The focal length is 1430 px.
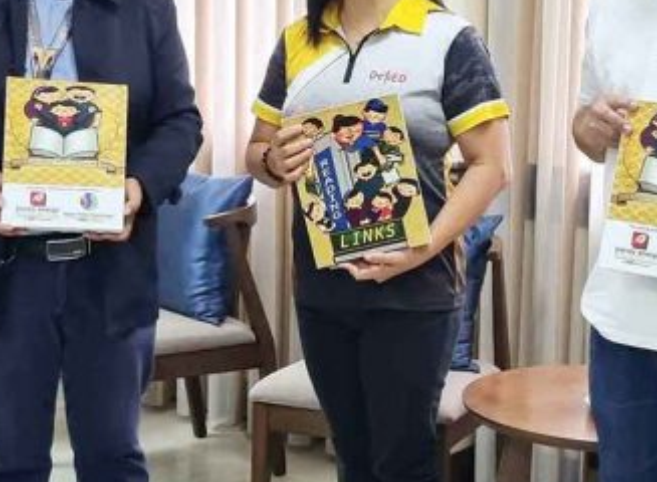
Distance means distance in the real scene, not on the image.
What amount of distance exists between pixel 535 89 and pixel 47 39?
1.45 meters

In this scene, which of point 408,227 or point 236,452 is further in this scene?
point 236,452

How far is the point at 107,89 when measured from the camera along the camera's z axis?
96.3 inches

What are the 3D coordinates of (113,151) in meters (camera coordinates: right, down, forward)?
(-0.37, -0.15, 2.44)

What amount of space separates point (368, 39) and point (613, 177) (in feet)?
1.58

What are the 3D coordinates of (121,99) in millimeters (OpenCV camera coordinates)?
(-355, -244, 2453)

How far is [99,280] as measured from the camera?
8.38 ft

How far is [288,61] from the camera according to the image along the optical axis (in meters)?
2.57

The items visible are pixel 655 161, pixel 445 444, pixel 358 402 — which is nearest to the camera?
pixel 655 161

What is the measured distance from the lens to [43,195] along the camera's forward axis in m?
2.40

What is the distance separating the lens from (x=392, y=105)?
237cm

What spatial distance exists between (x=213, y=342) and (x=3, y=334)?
1.34 metres

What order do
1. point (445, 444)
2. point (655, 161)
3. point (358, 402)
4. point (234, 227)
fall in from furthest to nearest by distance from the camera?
point (234, 227), point (445, 444), point (358, 402), point (655, 161)

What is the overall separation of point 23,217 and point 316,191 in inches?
19.7

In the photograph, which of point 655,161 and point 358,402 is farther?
point 358,402

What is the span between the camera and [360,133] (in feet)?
7.85

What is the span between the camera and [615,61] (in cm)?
229

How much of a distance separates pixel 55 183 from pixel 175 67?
1.22ft

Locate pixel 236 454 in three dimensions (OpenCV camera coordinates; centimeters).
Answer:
(-26, 61, 409)

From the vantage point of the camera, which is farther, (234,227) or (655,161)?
(234,227)

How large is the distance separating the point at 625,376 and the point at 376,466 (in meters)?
0.49

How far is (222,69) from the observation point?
4223 millimetres

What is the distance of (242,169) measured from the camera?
4.21 metres
